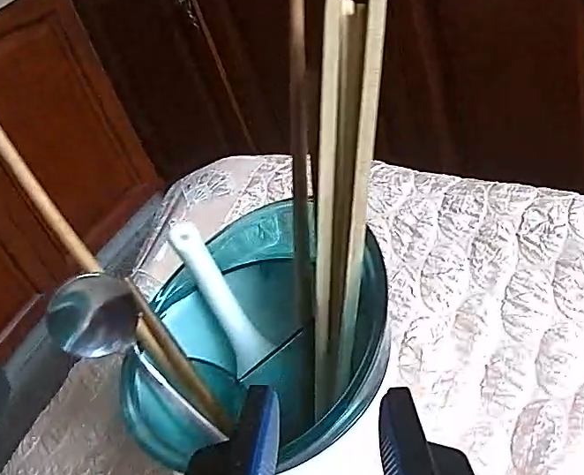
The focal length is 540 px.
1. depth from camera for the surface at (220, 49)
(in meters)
About 1.092 meters
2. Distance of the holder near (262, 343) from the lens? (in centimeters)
About 26.8 centimeters
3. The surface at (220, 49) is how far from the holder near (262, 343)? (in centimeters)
About 94.9 centimeters
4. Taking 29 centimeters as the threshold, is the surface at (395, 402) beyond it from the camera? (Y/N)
N
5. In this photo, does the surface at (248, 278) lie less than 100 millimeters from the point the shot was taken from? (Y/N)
N
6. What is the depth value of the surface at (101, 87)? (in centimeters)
About 132.9 centimeters
